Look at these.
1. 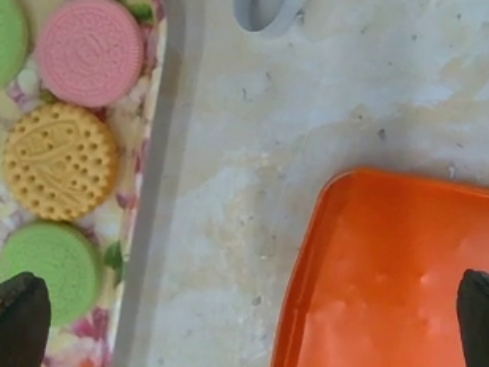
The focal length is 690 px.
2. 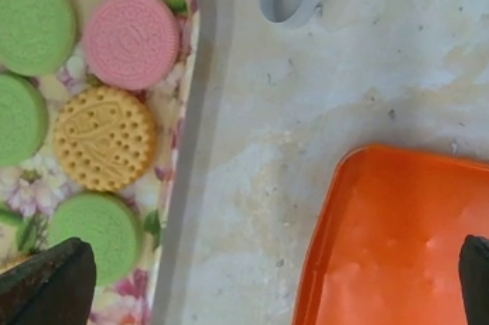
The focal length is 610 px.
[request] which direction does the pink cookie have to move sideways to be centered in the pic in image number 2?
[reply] Right.
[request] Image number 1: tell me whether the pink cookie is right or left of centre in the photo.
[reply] Left.
